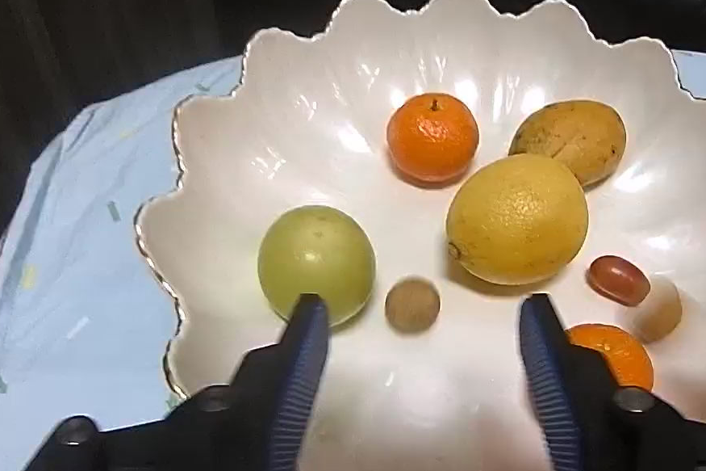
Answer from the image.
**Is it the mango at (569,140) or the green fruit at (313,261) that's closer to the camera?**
The green fruit

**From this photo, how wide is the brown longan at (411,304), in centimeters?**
Approx. 2.2 cm

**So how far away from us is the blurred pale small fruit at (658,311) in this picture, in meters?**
Approx. 0.189 m

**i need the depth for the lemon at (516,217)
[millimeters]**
Approx. 189 mm

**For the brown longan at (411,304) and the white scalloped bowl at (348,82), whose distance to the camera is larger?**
The white scalloped bowl

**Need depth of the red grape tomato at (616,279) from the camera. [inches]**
Approx. 8.3 in

